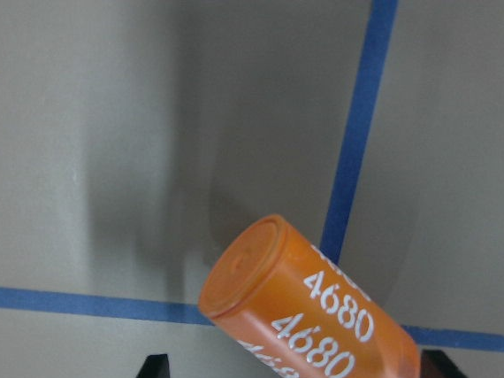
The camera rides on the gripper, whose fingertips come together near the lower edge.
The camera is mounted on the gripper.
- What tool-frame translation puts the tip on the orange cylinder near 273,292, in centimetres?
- Left 0.8 centimetres; up 3.6 centimetres; back 2.7 centimetres
